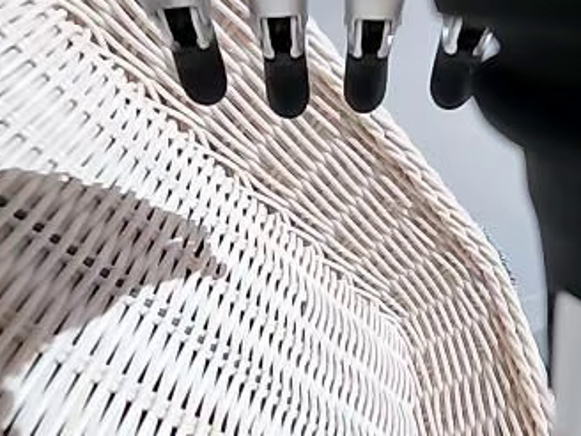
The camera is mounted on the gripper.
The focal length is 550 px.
Query: Estimate the distance between the camera and the spot at pixel (333, 360). Roughly is fine.
Result: Around 10 in.
Query: At what distance from the camera does the spot at pixel (257, 156) appear? Roughly is fine.
Result: 10 in, roughly.
Query: camera to the spot at pixel (59, 162) distance pls
Roughly is fine.
Result: I'd say 8 in.
Query: What's the camera's distance to the spot at pixel (146, 295)? Roughly is fine.
Result: I'd say 8 in.
Query: Estimate depth: the spot at pixel (98, 119). Roughly is fine.
Result: Roughly 8 in from the viewpoint.
Query: For this image, is the spot at pixel (100, 208) less than 20 in away from the camera? True or false?
Result: true
Query: how far away is the spot at pixel (333, 360) from the spot at pixel (257, 156)
Roughly is fine.
Result: 4 in
Query: how far is the spot at pixel (245, 80) from the spot at pixel (59, 162) in real life
Roughly is fine.
Result: About 4 in.
